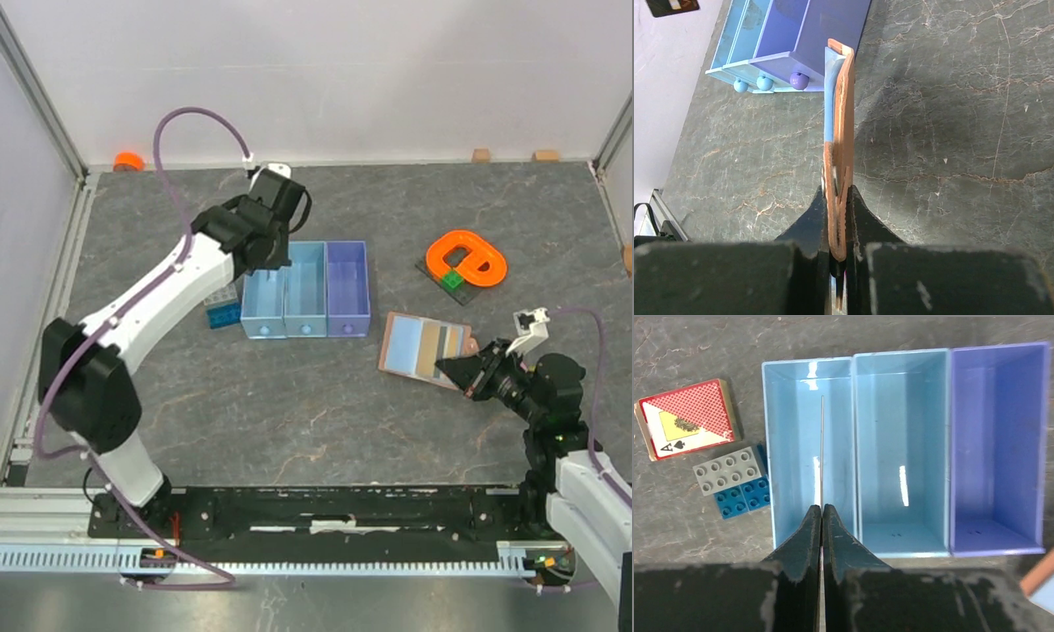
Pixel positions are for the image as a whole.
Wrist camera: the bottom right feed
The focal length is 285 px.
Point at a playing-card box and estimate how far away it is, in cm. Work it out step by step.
Location: (688, 415)
Opposite edges: (642, 432), (730, 408)
Span in pixels = √((730 − 642)² + (432 − 408)²) = 91 px
Actual span ≈ 9.7 cm
Depth = focal length × actual span ÷ span in pixels = 285 × 9.7 ÷ 91 = 30.4 cm
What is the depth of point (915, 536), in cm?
26.9
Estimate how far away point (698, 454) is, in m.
0.314
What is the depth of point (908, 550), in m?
0.240
